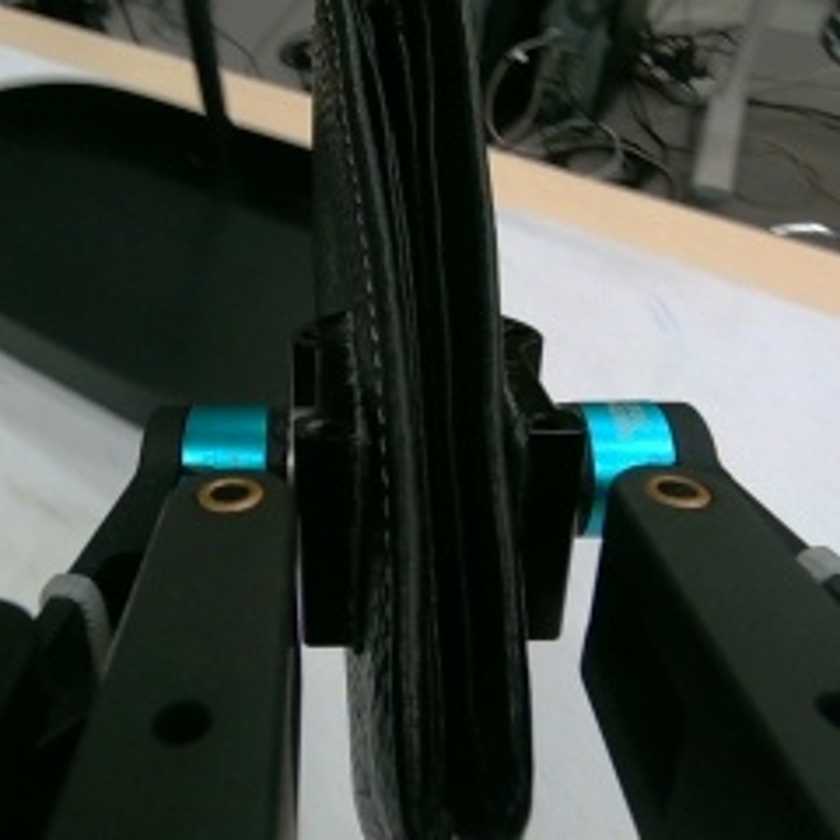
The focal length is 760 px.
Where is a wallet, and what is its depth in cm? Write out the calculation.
Location: (404, 218)
Edges: (354, 423), (507, 410)
Size in pixels = sqrt((507 - 354)^2 + (423 - 410)^2) = 154 px
Real size: about 1.7 cm
Distance = focal length * real size / size in pixels = 760 * 1.7 / 154 = 8.4 cm
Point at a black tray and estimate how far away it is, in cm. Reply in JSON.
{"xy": [47, 211], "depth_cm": 37.4}
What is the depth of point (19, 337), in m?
0.291
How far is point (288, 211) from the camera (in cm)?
35.7
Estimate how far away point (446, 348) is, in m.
0.084
